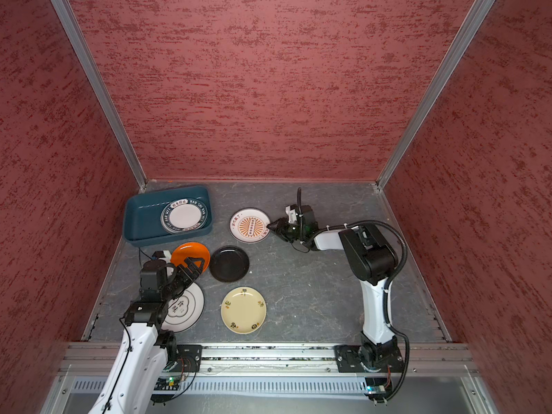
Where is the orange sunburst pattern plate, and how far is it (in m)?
(248, 225), 1.068 m
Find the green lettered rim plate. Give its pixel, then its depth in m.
(185, 215), 1.070 m
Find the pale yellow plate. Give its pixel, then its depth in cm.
(244, 309), 84.7 cm
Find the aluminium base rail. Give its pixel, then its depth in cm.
(417, 358), 77.2 cm
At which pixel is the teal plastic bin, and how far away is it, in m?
(144, 225), 1.067 m
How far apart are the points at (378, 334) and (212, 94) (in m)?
0.927
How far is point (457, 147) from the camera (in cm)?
83.2
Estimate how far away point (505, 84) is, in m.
0.674
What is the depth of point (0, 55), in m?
0.562
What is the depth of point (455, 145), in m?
0.841
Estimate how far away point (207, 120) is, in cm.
101.9
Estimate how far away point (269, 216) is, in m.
1.104
